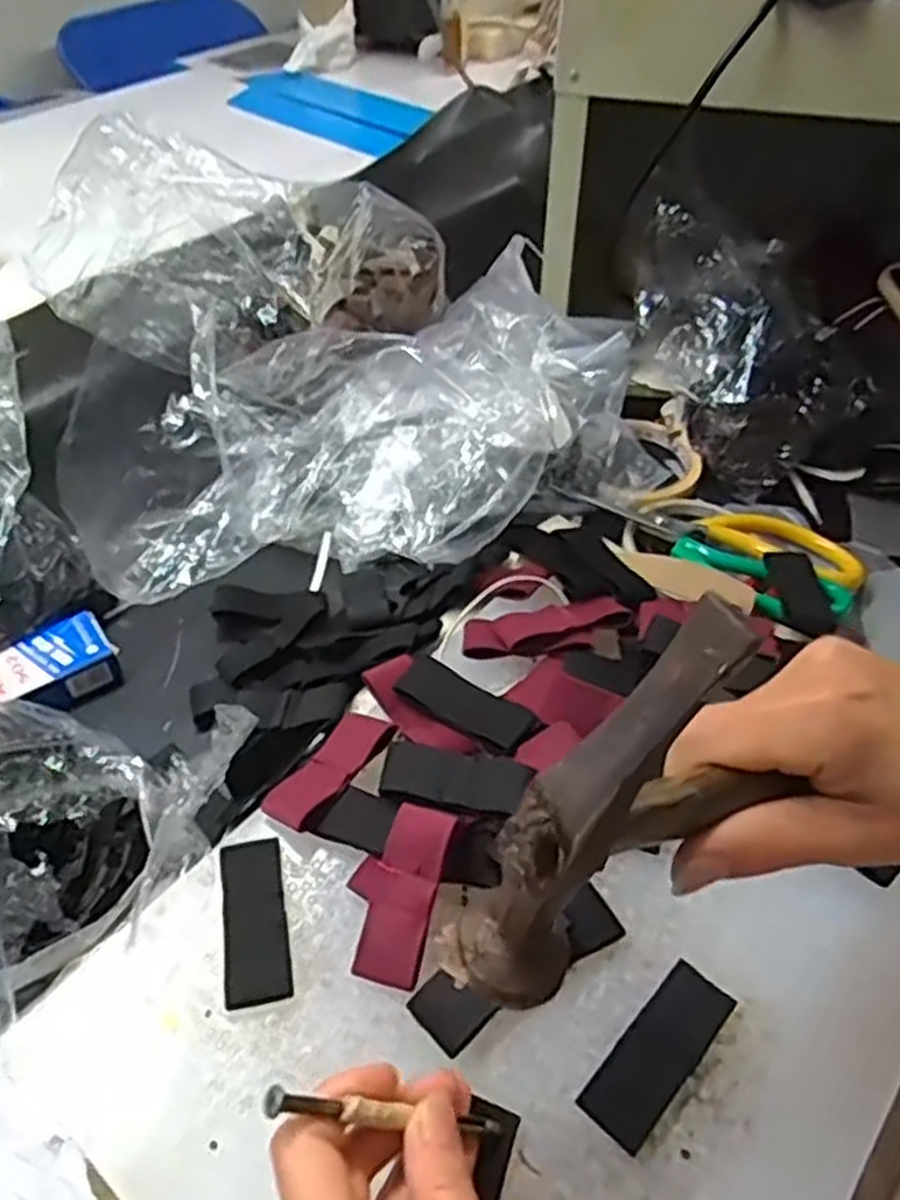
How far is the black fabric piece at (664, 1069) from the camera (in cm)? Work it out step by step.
Endpoints: (710, 981), (602, 1130)
Physical span ≈ 6.7 cm
Span in pixels = √((710 - 602)² + (1130 - 981)²) = 184 px
Focal length ≈ 880 px
Depth = focal length × physical span / span in pixels = 880 × 6.7 / 184 = 32.0 cm
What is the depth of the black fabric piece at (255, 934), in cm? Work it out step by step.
Endpoints: (246, 842), (260, 1006)
Physical span ≈ 6.5 cm
Span in pixels = √((260 - 246)² + (1006 - 842)²) = 165 px
Depth = focal length × physical span / span in pixels = 880 × 6.5 / 165 = 34.7 cm
